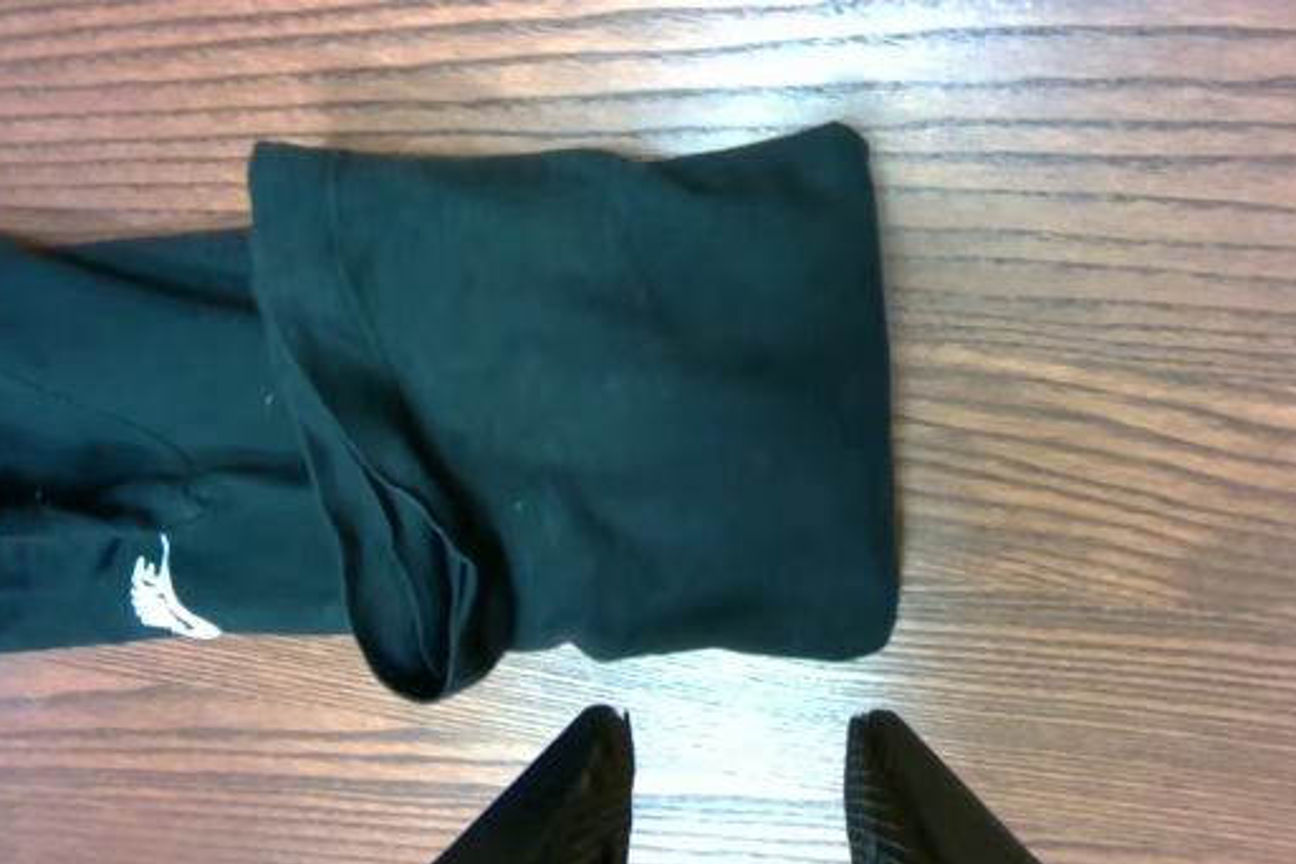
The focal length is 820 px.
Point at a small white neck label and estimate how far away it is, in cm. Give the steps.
Location: (155, 602)
Endpoints: (139, 556), (185, 635)
Apparent size = sqrt((185 - 139)^2 + (635 - 556)^2) = 91 px
Real size: about 3.2 cm
Distance from the camera = focal length * real size / apparent size = 820 * 3.2 / 91 = 28.8 cm
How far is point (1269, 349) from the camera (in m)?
0.221
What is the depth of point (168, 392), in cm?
25.7
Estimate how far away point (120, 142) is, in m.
0.243
